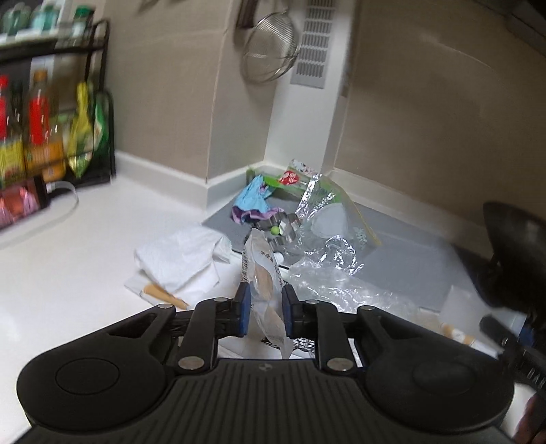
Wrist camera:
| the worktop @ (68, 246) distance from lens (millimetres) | 313 |
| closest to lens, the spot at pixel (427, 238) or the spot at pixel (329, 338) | spot at pixel (329, 338) |
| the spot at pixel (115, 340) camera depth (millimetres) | 61 |
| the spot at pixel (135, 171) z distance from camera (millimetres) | 524 |
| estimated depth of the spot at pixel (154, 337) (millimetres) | 69 |
